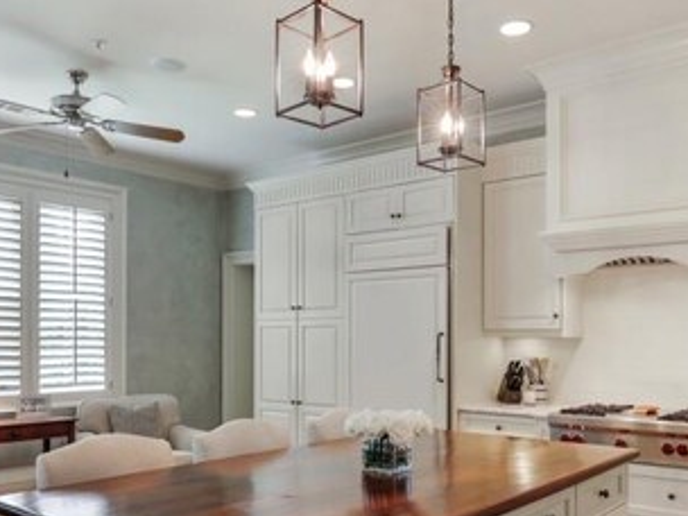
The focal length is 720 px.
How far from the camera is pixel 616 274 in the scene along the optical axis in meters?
4.44

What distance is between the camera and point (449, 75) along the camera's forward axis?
8.41ft

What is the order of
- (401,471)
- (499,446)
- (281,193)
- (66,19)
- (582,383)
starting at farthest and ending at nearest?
(281,193) → (582,383) → (66,19) → (499,446) → (401,471)

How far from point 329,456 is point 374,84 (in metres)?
2.73

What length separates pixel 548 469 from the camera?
7.52 feet

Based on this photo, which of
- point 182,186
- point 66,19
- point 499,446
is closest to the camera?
point 499,446

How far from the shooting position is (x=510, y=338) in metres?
4.80

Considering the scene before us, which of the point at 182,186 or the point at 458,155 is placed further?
the point at 182,186

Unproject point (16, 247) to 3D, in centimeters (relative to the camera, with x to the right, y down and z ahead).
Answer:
(-252, -6, 569)

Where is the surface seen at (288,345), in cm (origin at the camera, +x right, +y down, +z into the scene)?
(-41, 68, 545)

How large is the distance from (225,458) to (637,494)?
230cm

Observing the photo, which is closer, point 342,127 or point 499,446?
point 499,446

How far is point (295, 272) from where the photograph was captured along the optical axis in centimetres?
546

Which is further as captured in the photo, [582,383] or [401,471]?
[582,383]

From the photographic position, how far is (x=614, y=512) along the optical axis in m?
2.58

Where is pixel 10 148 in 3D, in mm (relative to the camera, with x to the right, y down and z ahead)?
(-2566, -822, 5767)

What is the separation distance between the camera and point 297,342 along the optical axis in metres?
5.38

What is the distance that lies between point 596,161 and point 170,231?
4.07m

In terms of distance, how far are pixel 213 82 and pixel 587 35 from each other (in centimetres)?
225

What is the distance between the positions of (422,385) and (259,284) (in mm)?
1795

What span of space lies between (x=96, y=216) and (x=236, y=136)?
1.42 meters

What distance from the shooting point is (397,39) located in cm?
400

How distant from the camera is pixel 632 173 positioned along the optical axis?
3881mm
